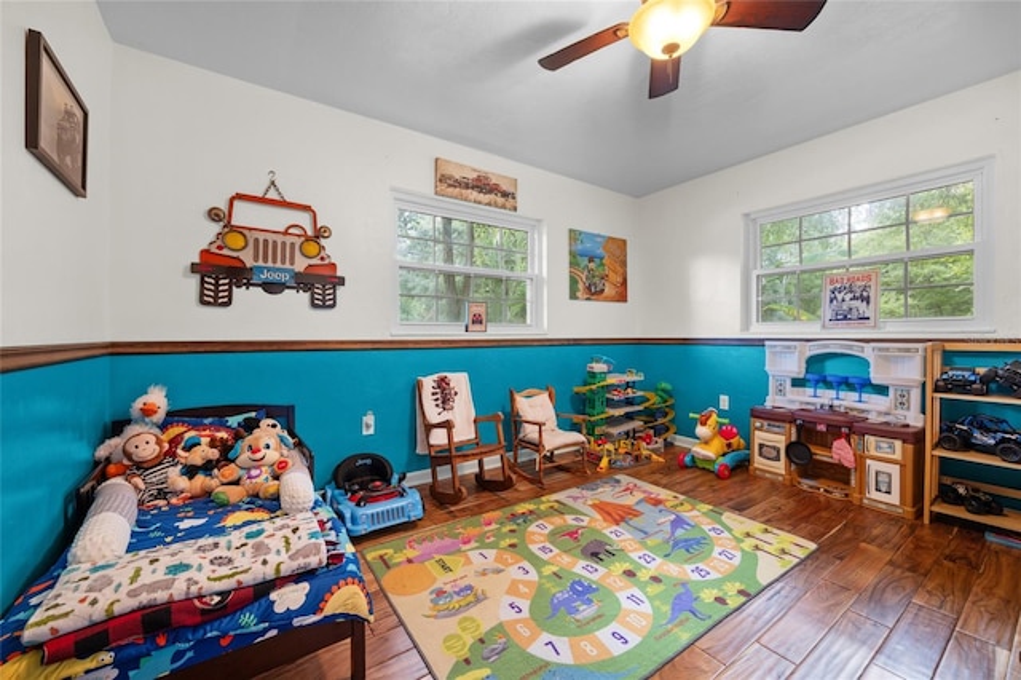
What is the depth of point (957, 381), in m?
2.400
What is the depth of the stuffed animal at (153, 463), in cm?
189.4
